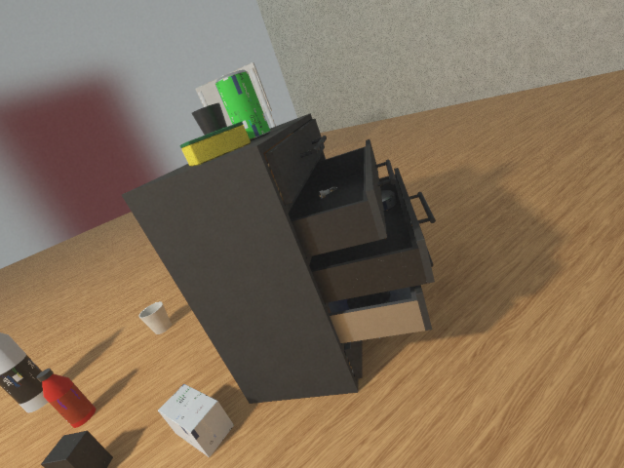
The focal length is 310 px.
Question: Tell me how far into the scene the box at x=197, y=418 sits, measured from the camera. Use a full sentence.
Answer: Measured from the camera, the box at x=197, y=418 is 60.3 centimeters away.

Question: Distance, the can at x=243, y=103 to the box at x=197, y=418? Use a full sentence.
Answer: Measured in 3D, the distance from the can at x=243, y=103 to the box at x=197, y=418 is 60.7 centimeters.

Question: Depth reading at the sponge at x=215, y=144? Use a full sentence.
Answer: The distance between the lens and the sponge at x=215, y=144 is 51.2 centimeters.

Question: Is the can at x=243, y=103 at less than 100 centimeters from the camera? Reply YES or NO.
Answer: YES

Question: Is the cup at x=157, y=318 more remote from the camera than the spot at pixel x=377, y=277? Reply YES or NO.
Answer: YES

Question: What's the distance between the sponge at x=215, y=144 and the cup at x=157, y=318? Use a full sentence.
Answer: The distance separating the sponge at x=215, y=144 and the cup at x=157, y=318 is roughly 81.1 centimeters.

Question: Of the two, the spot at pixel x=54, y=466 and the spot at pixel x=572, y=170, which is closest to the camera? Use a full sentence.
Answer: Measured from the camera, the closer of the spot at pixel x=54, y=466 and the spot at pixel x=572, y=170 is the spot at pixel x=54, y=466.

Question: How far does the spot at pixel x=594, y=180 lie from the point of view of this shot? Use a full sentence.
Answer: The camera is separated from the spot at pixel x=594, y=180 by 102.3 centimeters.

